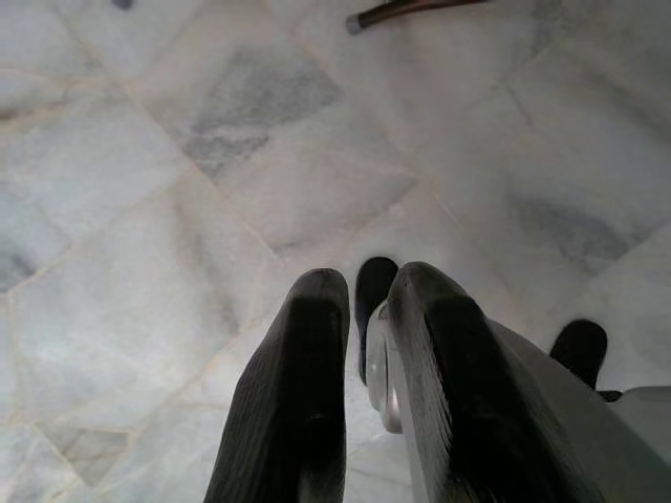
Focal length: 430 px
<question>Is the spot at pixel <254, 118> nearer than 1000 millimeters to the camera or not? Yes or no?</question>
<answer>yes</answer>
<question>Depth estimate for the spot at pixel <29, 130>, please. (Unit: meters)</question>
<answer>approximately 0.673 meters</answer>
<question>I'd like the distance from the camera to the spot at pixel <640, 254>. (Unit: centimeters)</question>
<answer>approximately 63.1 centimeters</answer>
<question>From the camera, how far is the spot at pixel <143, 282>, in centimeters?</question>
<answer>approximately 66.2 centimeters</answer>
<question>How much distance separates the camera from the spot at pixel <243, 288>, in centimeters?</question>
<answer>approximately 65.4 centimeters</answer>
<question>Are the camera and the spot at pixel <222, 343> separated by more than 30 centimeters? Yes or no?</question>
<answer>yes</answer>
